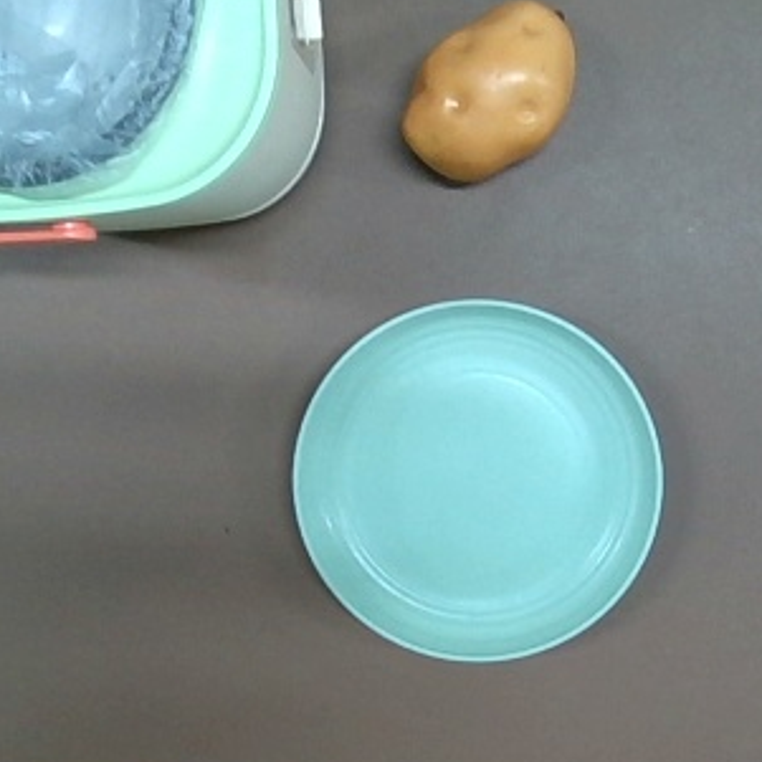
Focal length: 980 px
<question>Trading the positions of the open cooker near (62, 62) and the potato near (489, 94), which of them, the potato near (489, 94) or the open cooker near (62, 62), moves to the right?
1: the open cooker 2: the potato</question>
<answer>1</answer>
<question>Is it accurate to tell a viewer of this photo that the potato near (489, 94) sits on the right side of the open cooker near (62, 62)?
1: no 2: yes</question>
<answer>2</answer>
